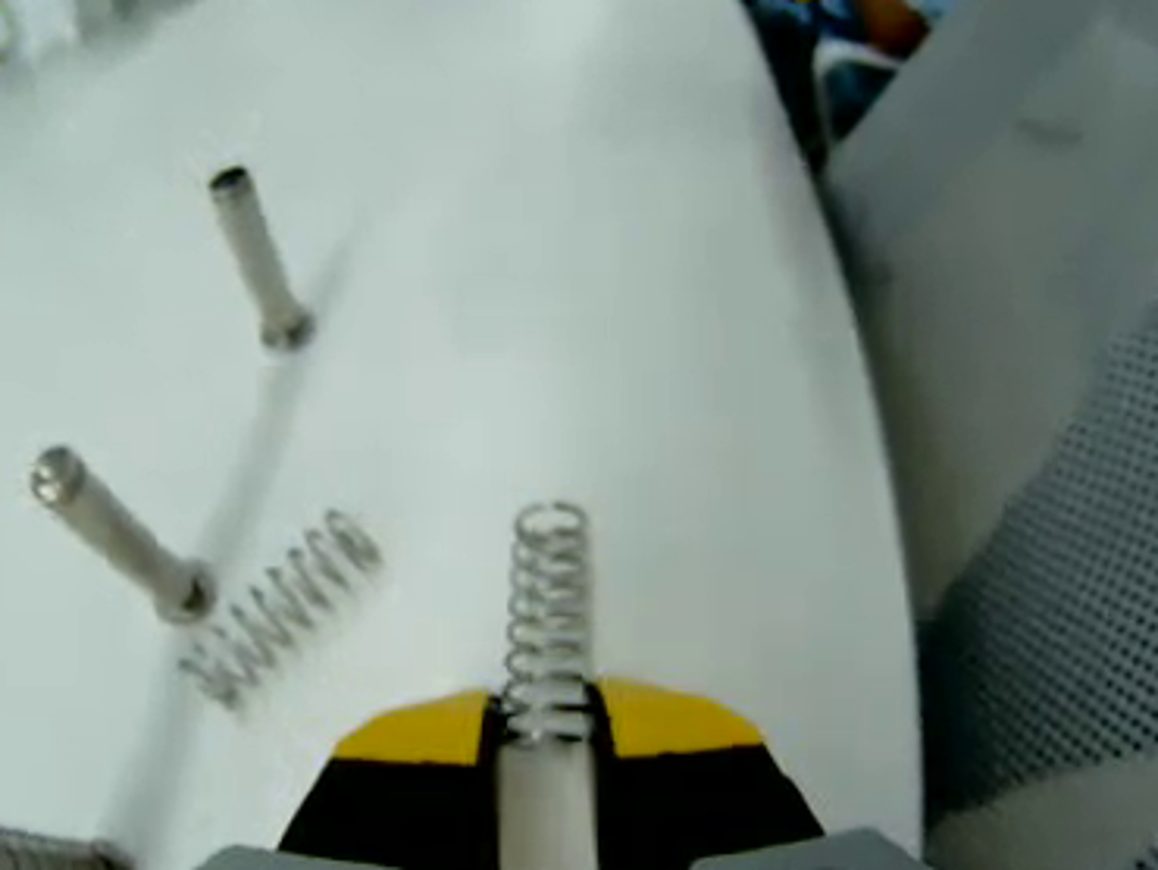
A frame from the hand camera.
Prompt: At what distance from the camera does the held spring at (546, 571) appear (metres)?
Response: Around 0.146 metres.

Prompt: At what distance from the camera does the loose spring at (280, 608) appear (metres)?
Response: Around 0.141 metres.

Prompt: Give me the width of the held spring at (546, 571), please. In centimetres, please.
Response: It measures about 1.8 centimetres.

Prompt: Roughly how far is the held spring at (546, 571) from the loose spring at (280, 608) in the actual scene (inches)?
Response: 2.5 inches or so.

